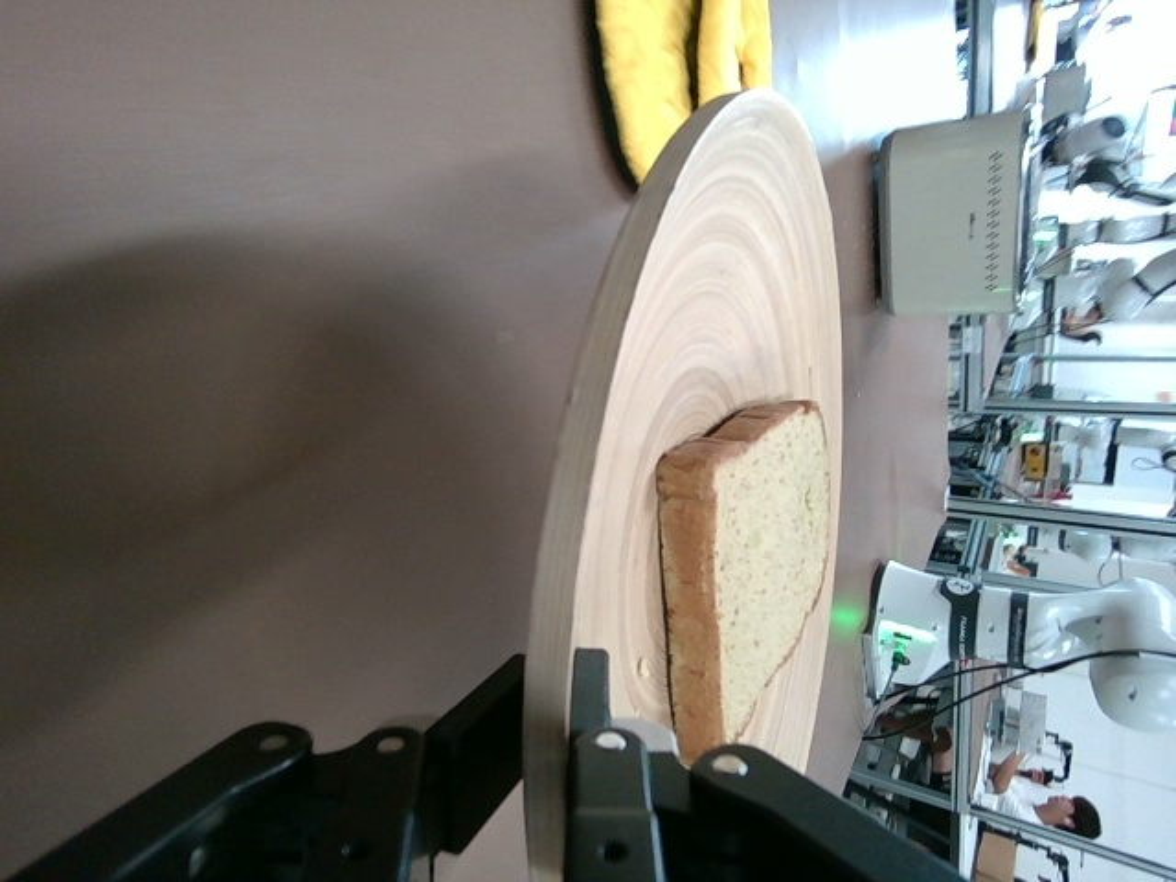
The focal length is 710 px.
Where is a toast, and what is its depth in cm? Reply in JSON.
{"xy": [745, 552], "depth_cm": 25.0}
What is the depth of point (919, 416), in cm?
134.1
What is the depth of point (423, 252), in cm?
31.5
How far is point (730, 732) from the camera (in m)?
0.253
